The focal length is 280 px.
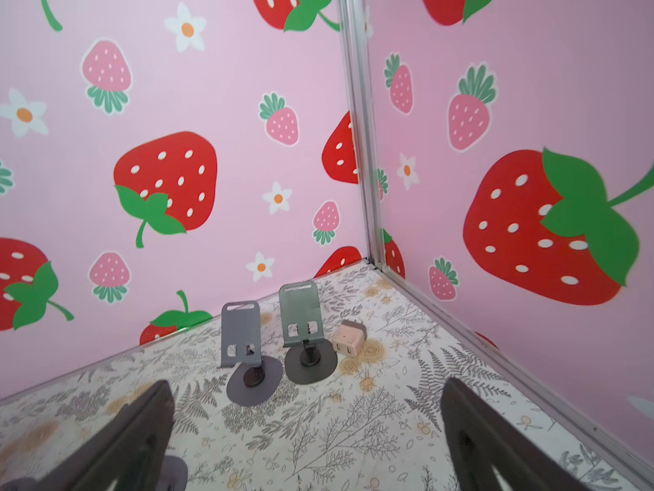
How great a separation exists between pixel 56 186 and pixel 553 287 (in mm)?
727

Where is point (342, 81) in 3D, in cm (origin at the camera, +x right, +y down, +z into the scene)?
(3.0, -31.1, 55.2)

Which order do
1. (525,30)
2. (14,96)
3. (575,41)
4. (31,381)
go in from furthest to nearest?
(31,381), (14,96), (525,30), (575,41)

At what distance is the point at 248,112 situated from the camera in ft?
1.645

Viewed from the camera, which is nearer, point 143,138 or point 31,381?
point 143,138

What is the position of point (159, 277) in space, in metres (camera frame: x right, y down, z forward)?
(-0.337, 0.059, 0.529)

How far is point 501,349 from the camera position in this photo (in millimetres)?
445

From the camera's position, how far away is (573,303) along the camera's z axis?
32.4 cm

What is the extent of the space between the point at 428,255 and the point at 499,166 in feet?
0.708

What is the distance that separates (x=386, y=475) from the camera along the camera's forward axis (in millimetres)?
294

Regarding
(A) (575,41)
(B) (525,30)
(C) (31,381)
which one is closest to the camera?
(A) (575,41)

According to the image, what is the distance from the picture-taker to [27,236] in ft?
1.402

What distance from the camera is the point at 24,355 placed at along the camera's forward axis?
0.476 m

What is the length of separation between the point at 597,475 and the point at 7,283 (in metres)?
0.826

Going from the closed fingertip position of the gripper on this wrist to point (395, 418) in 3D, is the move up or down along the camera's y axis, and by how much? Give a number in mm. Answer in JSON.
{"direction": "down", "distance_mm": 145}

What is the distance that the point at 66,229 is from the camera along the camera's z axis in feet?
1.464

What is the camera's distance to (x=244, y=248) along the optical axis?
0.580m

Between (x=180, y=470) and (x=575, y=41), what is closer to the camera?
(x=575, y=41)

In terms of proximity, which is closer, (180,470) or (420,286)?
(180,470)

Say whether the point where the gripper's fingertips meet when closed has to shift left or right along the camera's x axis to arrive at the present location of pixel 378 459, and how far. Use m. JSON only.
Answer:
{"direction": "right", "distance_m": 0.062}

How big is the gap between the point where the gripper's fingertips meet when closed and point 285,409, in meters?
0.319

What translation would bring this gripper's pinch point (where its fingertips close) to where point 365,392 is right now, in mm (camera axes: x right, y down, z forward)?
(57, 134, 280)

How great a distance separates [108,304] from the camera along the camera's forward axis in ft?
1.664

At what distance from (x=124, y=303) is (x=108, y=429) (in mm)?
571

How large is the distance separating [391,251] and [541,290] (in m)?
0.328

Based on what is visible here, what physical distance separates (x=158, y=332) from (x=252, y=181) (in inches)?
14.17

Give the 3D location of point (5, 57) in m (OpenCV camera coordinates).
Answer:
(-0.461, -0.253, 0.354)
